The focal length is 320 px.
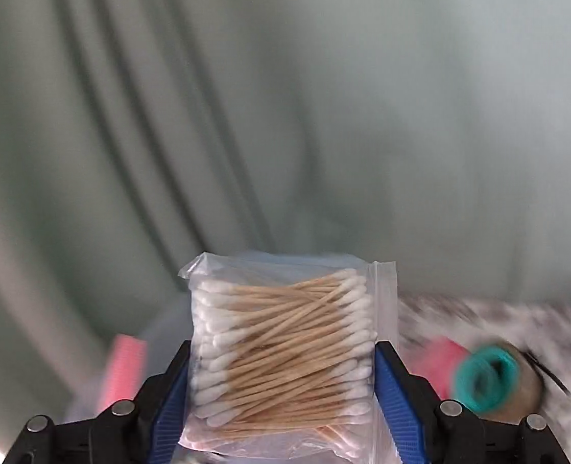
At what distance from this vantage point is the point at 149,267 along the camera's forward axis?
393 mm

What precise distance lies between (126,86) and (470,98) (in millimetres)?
413

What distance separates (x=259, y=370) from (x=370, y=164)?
14.32 inches

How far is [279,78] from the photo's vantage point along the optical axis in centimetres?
39.3

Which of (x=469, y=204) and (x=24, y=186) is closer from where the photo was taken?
(x=24, y=186)

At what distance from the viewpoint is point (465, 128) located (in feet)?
1.010

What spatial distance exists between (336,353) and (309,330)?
0.013m

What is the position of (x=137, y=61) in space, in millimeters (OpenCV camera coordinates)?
(-193, -230, 338)

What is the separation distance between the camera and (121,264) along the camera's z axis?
1.216ft

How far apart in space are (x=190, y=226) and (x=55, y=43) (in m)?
0.323

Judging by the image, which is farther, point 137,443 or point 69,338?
point 69,338

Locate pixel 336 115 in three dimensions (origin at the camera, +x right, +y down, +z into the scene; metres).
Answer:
(0.067, -0.154, 0.393)

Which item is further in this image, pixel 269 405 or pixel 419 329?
pixel 419 329

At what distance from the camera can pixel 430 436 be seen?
0.062m

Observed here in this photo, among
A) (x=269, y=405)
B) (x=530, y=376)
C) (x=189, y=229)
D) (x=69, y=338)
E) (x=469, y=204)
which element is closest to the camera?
(x=269, y=405)

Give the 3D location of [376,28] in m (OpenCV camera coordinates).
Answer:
(0.101, -0.229, 0.288)

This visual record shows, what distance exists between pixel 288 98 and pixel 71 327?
16.09 inches

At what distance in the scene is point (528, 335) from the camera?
319 mm

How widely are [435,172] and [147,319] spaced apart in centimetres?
43.7

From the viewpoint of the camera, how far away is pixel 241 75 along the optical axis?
40.7 centimetres

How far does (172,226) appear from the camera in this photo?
1.344 ft

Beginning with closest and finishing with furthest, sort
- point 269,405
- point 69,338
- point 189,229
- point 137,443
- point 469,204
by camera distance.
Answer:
point 137,443 < point 269,405 < point 69,338 < point 469,204 < point 189,229

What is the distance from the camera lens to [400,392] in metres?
0.081
